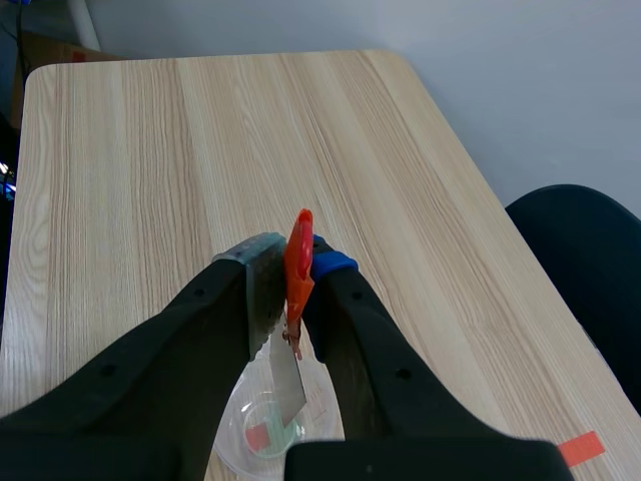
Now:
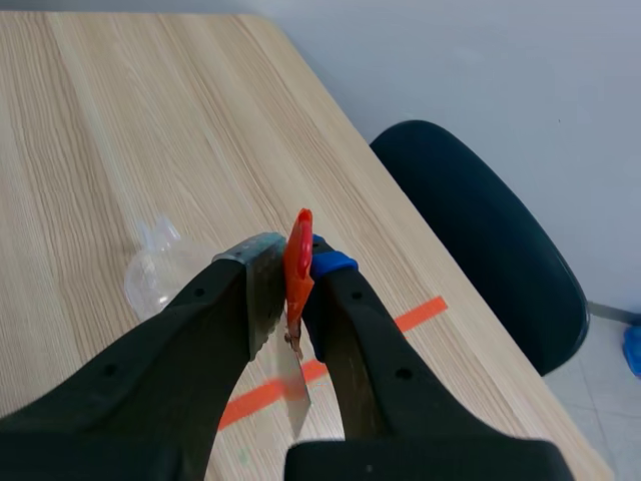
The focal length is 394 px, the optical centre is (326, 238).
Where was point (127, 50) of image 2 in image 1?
[247, 95]
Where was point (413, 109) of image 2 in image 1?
[558, 156]
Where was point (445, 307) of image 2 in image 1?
[600, 449]
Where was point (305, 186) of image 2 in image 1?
[424, 261]
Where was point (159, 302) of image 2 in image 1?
[245, 398]
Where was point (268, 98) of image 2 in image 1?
[389, 148]
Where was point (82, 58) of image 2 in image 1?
[203, 105]
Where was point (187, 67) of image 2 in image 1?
[305, 112]
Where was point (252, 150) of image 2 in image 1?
[366, 212]
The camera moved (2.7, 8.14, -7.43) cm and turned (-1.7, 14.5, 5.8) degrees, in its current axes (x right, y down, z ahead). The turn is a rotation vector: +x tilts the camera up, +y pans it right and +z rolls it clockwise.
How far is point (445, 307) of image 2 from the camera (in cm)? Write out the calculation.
Same point in image 1: (600, 449)
Lens distortion: small
Without the rotation = (600, 449) rotated by (1.7, -14.5, -5.8) degrees = (485, 388)
Shift in y = 388 - 307 = 81 px
Pixels from centre = 388 - 238 = 150 px
Depth = (focal length · move down - pixels from centre · move ahead) / shift = (394 · 8.14 - 150 · (-7.43)) / 81 = (3207.16 - (-1114.5)) / 81 = 4321.66 / 81 = 53.4 cm
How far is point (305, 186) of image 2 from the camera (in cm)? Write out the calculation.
Same point in image 1: (424, 261)
Lens distortion: small
Without the rotation = (424, 261) rotated by (1.7, -14.5, -5.8) degrees = (324, 244)
Shift in y = 244 - 186 = 58 px
Pixels from centre = 244 - 238 = 6 px
Depth = (focal length · move down - pixels from centre · move ahead) / shift = (394 · 8.14 - 6 · (-7.43)) / 58 = (3207.16 - (-44.58)) / 58 = 3251.74 / 58 = 56.1 cm
